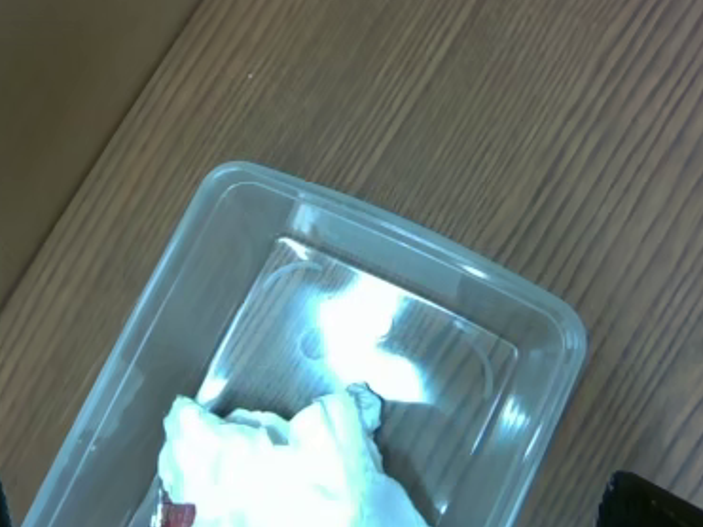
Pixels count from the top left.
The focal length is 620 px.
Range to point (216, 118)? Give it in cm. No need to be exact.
41 centimeters or so.
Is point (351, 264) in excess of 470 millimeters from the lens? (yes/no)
No
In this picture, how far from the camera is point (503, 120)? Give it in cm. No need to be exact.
The depth is 38 centimeters.
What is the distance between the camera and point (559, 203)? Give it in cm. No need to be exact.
37 centimeters, roughly.
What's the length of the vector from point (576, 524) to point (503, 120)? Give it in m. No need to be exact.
Somewhere around 0.23 meters.
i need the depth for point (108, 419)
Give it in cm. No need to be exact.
29 centimeters, roughly.
